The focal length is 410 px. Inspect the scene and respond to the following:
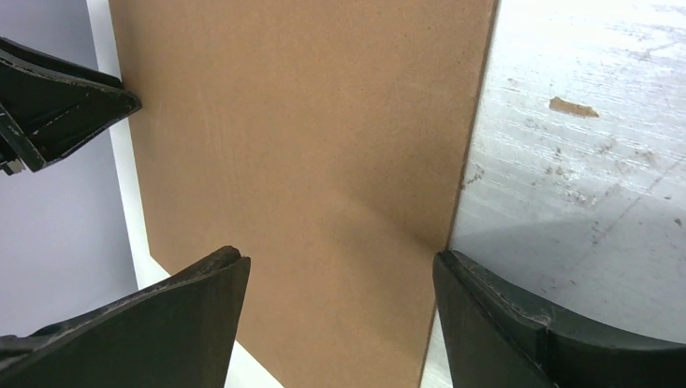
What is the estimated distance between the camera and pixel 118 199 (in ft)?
1.525

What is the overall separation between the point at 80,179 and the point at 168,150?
0.650 feet

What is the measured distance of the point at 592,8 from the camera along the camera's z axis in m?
0.099

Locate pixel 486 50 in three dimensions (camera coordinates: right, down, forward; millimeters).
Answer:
(42, -42, 120)

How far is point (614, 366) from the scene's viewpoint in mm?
50

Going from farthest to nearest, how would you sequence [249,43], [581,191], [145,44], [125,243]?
[125,243] > [145,44] > [249,43] > [581,191]

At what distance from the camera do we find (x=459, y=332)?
115mm

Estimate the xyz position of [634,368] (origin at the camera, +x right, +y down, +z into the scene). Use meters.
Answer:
(0.034, 0.021, 0.047)

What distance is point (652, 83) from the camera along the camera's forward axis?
9.5cm

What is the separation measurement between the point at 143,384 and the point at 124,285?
0.504 meters

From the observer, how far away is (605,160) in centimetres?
10.6

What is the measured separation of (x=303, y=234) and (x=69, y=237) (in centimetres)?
36.7

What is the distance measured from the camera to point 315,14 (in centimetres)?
16.2

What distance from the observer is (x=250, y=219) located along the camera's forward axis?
242 millimetres

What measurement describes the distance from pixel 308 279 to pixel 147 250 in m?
0.266

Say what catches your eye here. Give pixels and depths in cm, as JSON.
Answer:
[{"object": "board", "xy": [307, 122], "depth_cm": 18.3}, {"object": "scuffed tabletop", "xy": [605, 167], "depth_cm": 10.6}]

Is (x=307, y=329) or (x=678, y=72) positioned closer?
(x=678, y=72)

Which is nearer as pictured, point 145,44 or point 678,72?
point 678,72
